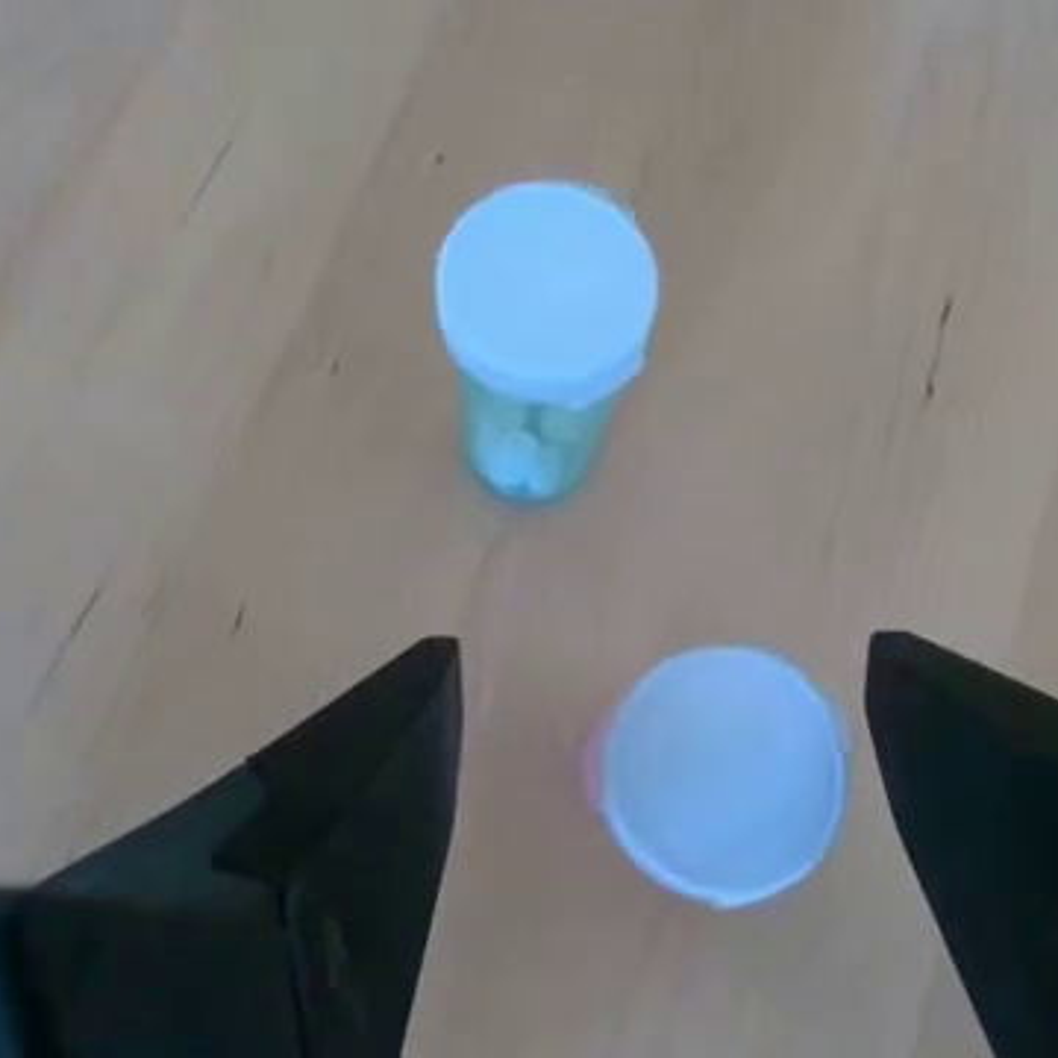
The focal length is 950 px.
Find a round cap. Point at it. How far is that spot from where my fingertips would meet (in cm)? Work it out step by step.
Where the fingertips would meet: pixel (675, 685), depth ≈ 10.9 cm
Round cap: pixel (545, 260), depth ≈ 11.3 cm
Ahead = object depth - fingertip depth = 11.3 - 10.9 = 0.4 cm
Right of the fingertips ≈ -1.5 cm
Down from the fingertips ≈ -5.0 cm
Straight-line distance = √(ahead² + right² + down²) = √(0.4² + (-1.5)² + (-5.0)²) = 5.2 cm
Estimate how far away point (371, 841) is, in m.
0.07
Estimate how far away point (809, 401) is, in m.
0.18
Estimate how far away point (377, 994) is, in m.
0.07
